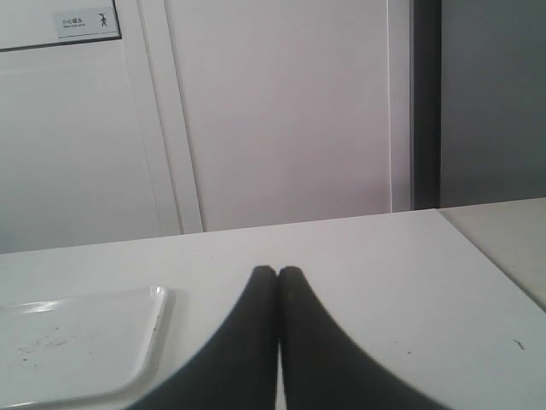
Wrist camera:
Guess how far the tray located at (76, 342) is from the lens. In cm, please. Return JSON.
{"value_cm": 46.6}
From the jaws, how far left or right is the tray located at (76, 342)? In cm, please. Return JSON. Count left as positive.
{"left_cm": 21.1}
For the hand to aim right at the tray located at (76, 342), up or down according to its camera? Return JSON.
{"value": "down"}
